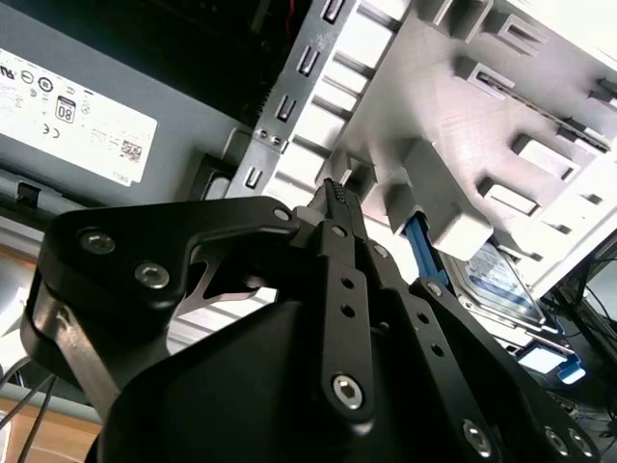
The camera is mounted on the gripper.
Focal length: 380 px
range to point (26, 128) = 18.9 centimeters
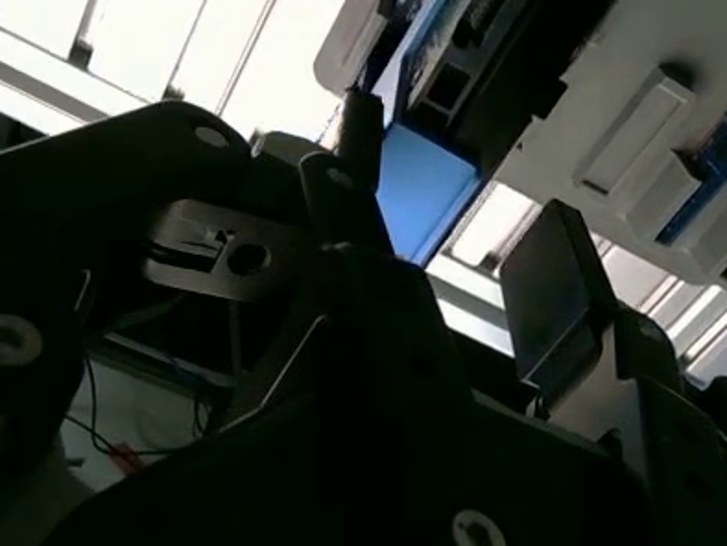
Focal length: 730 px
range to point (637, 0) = 25.9 centimeters
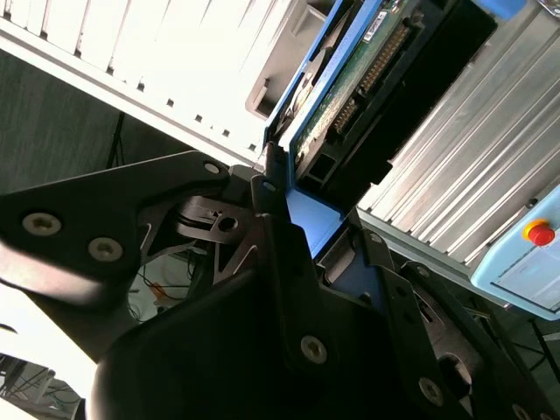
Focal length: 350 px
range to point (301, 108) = 16.7 centimeters
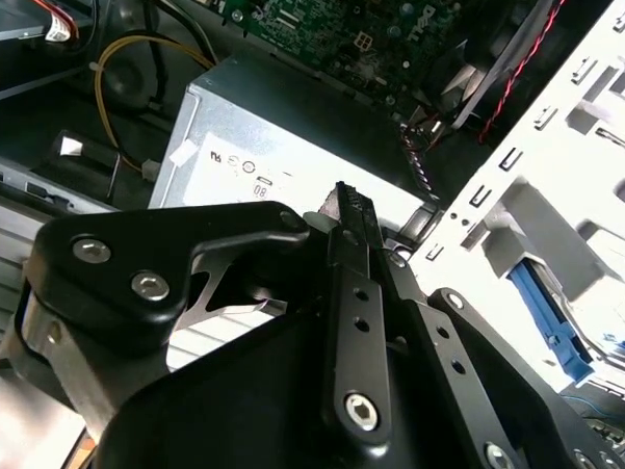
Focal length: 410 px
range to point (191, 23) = 30.2 centimeters
